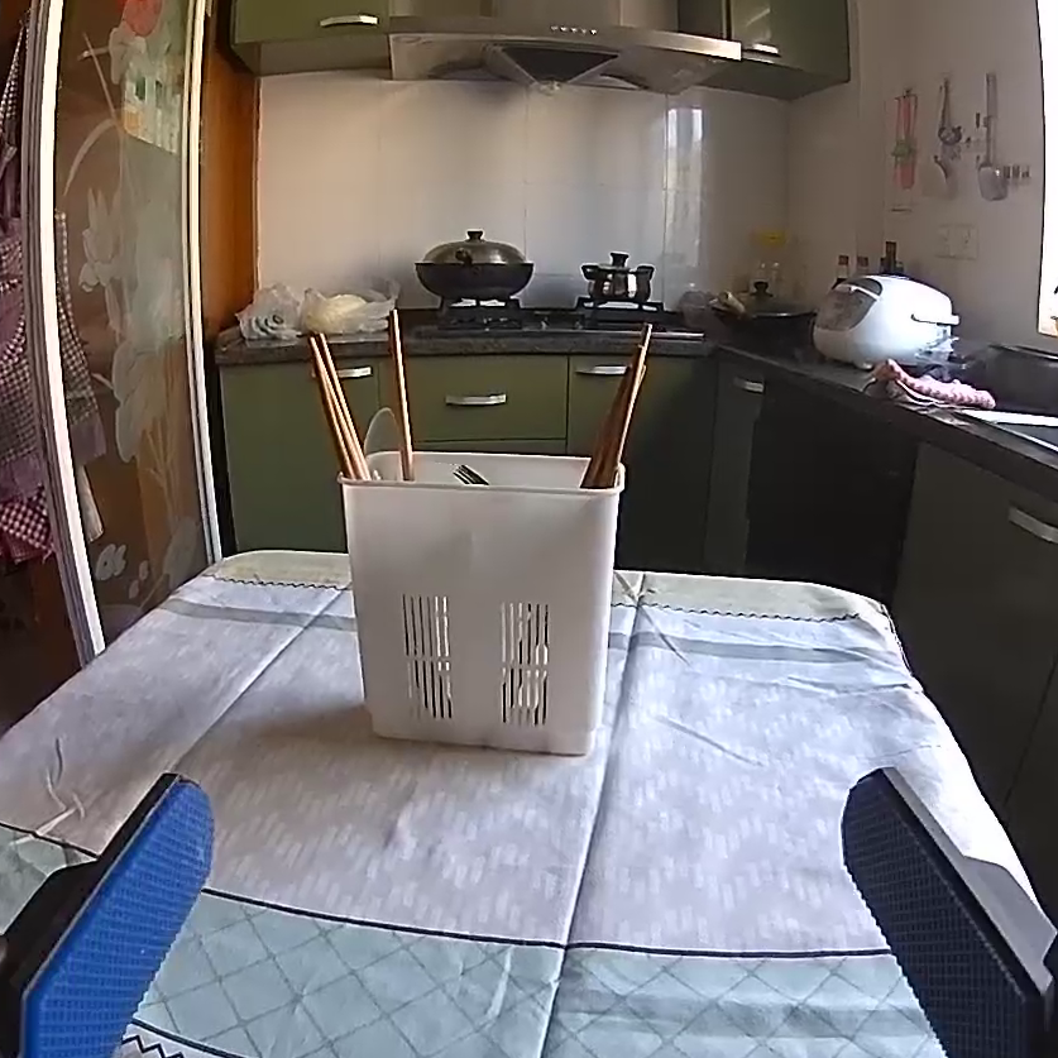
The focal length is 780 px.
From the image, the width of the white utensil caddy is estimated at 5.4 in.
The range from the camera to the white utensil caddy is 15.9 in.
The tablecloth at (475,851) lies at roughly 14.2 in from the camera.
